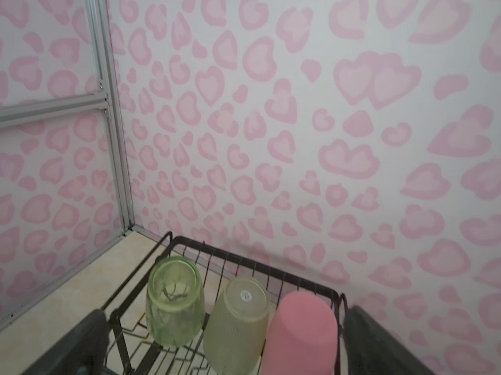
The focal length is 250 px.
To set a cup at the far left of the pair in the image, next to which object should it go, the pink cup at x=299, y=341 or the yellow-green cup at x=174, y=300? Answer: the yellow-green cup
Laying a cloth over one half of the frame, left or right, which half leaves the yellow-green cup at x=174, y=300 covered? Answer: left
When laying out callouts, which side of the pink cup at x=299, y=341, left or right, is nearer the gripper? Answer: left
